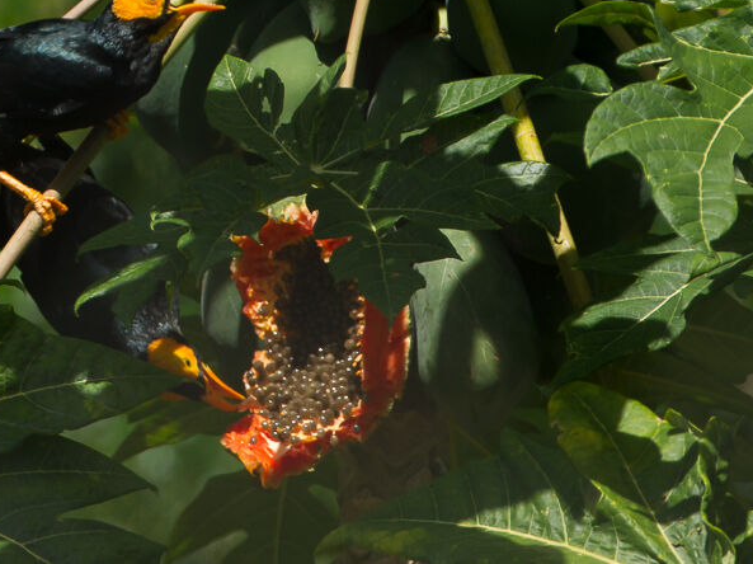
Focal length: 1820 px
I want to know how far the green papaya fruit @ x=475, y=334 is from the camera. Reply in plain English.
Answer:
The camera is separated from the green papaya fruit @ x=475, y=334 by 46.3 inches.
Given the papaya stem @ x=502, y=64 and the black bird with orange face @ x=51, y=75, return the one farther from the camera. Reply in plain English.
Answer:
For the papaya stem @ x=502, y=64 versus the black bird with orange face @ x=51, y=75, the deeper object is the black bird with orange face.
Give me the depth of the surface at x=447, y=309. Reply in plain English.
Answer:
The range from the camera to the surface at x=447, y=309 is 46.9 inches.
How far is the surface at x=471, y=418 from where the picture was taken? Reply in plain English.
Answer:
From the lens, the surface at x=471, y=418 is about 47.6 inches away.
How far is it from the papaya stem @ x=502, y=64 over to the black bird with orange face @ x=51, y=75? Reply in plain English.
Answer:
The distance of the papaya stem @ x=502, y=64 from the black bird with orange face @ x=51, y=75 is about 14.5 inches.
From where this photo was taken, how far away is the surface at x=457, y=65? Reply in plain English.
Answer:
The surface at x=457, y=65 is at a depth of 49.8 inches.
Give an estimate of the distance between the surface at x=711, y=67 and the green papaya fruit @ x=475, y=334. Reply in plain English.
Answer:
The estimated distance from the green papaya fruit @ x=475, y=334 to the surface at x=711, y=67 is 9.2 inches.
